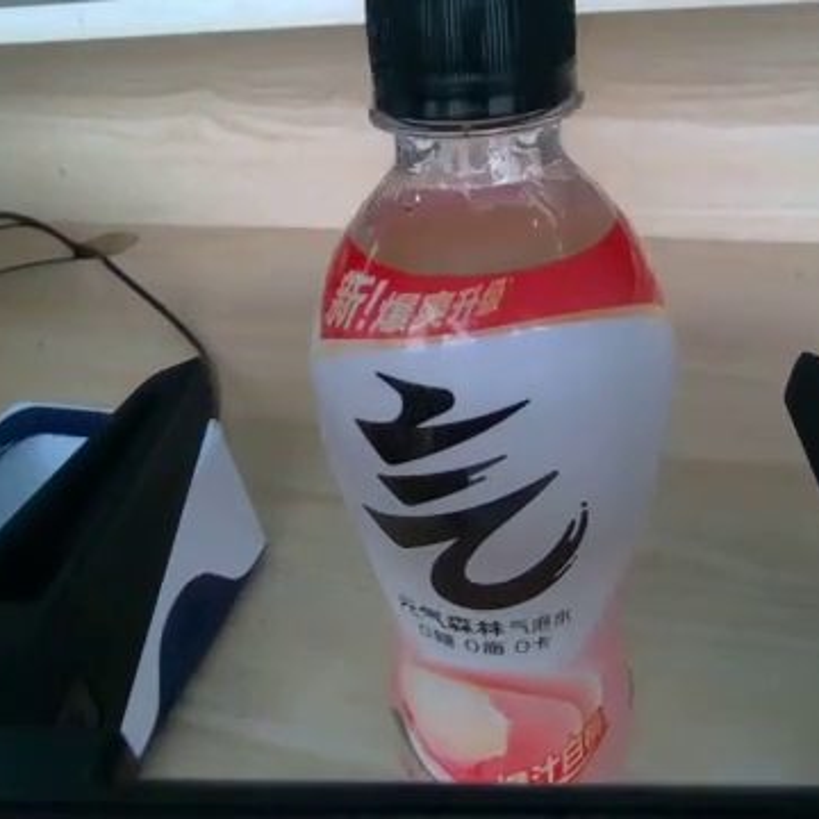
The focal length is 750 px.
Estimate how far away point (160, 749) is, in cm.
23.1
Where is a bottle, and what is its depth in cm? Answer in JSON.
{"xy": [487, 296], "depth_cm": 10.8}
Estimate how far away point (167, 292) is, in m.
0.43
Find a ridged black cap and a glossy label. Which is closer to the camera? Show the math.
Ridged black cap: at (472, 51), depth ~ 9.8 cm
Glossy label: at (487, 524), depth ~ 12.2 cm
Comparison: 9.8 < 12.2
Closer to the camera: ridged black cap
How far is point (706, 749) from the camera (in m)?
0.20
